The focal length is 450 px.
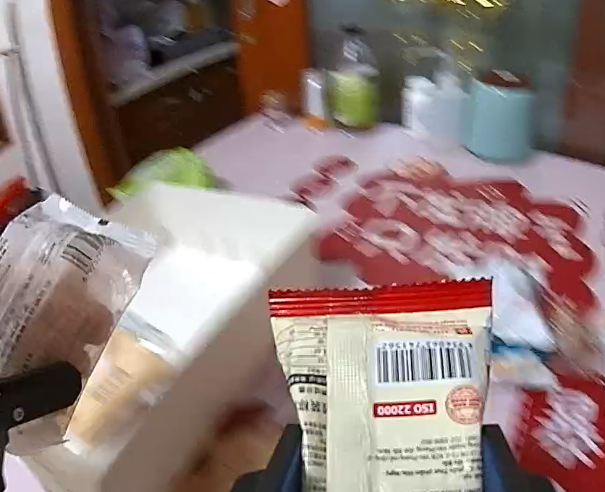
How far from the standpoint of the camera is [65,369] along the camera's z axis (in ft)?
0.516

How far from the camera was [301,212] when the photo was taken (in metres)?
0.406

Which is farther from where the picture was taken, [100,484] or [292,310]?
[100,484]

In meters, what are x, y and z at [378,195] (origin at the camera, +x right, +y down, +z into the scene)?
(0.100, -0.069, 0.588)

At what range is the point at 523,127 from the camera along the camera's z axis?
1.984 ft

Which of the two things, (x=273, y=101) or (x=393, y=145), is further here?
(x=273, y=101)

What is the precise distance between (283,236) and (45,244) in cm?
27.7

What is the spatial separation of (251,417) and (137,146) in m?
1.399

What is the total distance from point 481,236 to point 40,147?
5.137 ft

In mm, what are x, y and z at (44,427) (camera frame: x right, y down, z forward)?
(-115, 69, 155)

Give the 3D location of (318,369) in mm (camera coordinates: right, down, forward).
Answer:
(4, 33, 116)

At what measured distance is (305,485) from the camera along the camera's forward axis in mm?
96

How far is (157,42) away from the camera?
158.9 cm

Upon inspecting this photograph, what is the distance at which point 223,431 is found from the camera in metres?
0.326

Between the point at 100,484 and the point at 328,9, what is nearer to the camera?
the point at 100,484

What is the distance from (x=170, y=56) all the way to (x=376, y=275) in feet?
5.057

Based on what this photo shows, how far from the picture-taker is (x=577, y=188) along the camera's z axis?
0.564 metres

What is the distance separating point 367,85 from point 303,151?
0.156 meters

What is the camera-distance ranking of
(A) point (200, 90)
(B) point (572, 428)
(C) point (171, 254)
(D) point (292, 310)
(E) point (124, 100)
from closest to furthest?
1. (D) point (292, 310)
2. (B) point (572, 428)
3. (C) point (171, 254)
4. (E) point (124, 100)
5. (A) point (200, 90)

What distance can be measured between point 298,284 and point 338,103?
0.464m

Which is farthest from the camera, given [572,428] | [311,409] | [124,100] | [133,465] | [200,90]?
[200,90]

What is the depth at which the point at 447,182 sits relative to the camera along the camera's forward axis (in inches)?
23.65

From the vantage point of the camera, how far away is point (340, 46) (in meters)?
0.802
